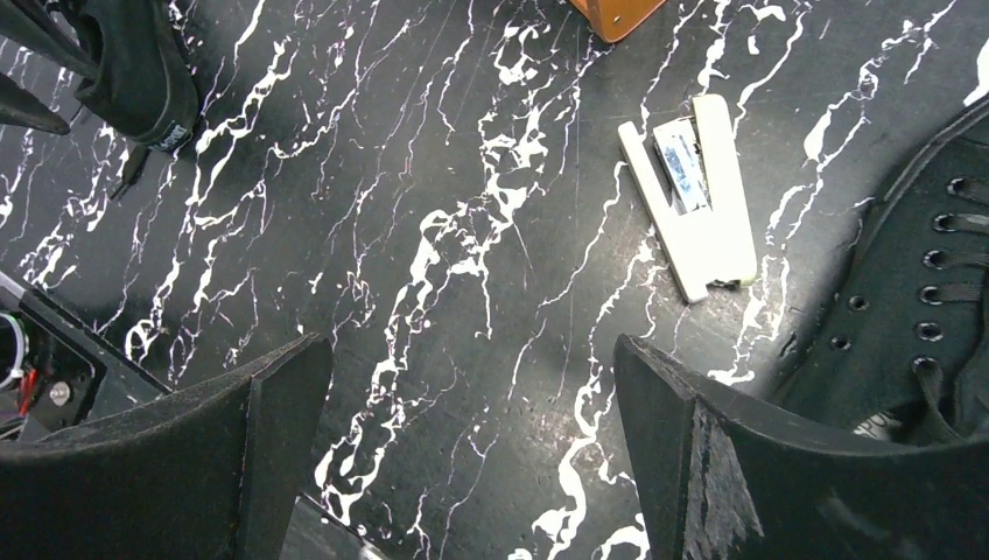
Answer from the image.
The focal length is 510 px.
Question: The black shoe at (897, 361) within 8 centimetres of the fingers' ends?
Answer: No.

